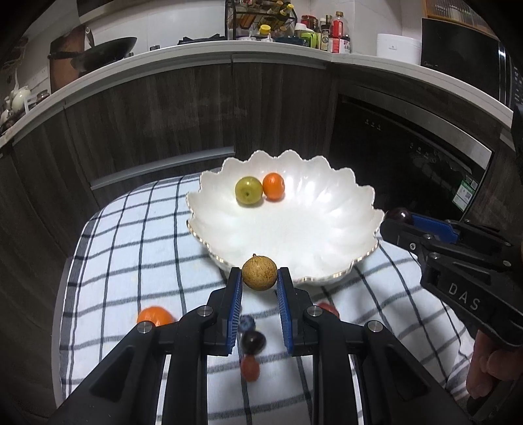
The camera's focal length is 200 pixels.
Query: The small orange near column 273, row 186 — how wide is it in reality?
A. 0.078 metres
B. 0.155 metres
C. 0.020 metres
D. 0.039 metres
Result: D.
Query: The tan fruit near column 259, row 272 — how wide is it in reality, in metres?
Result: 0.021 metres
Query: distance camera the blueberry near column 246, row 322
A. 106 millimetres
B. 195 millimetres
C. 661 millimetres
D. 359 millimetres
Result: B.
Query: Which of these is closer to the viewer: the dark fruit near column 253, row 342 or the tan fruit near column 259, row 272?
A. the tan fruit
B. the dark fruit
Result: A.
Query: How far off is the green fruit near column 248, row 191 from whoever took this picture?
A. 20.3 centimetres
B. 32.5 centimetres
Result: B.
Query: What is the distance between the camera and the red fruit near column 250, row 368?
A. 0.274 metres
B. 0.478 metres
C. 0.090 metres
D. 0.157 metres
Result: D.
